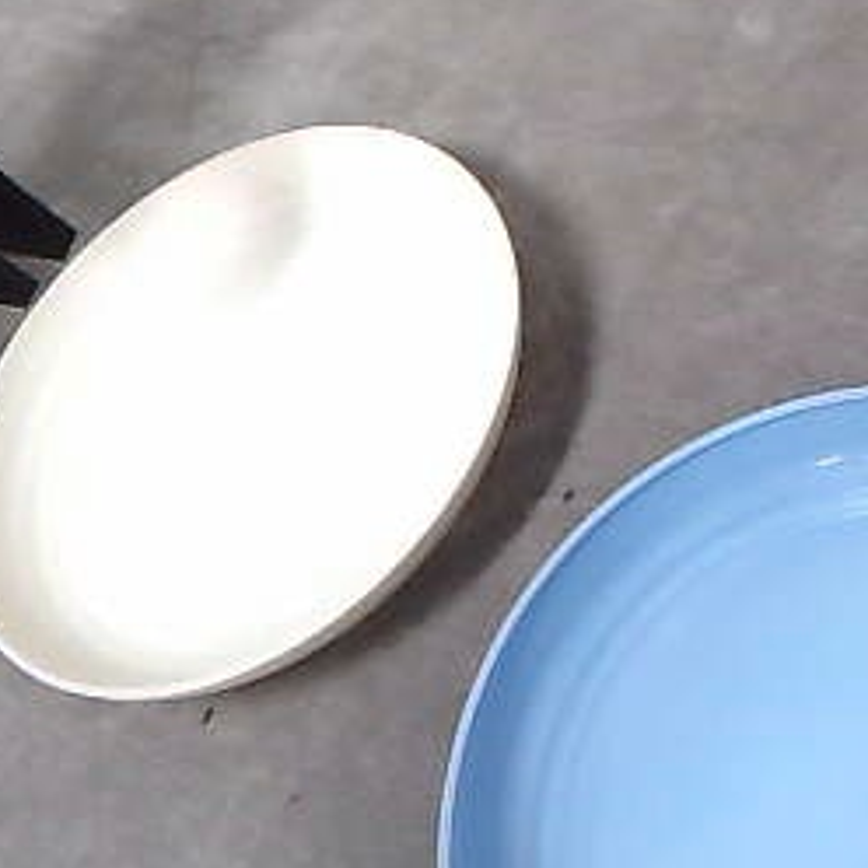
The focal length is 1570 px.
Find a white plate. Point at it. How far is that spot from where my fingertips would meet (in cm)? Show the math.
Where the fingertips would meet: at (520, 773), depth ≈ 12.3 cm
White plate: at (243, 414), depth ≈ 49.7 cm
Ahead = object depth − fingertip depth = 49.7 − 12.3 = 37.4 cm
Right of the fingertips ≈ -8.4 cm
Down from the fingertips ≈ -2.3 cm
Straight-line distance = √(ahead² + right² + down²) = √(37.4² + (-8.4)² + (-2.3)²) = 38.4 cm
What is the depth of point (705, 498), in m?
0.391
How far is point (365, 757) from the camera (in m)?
0.419
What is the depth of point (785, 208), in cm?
45.2
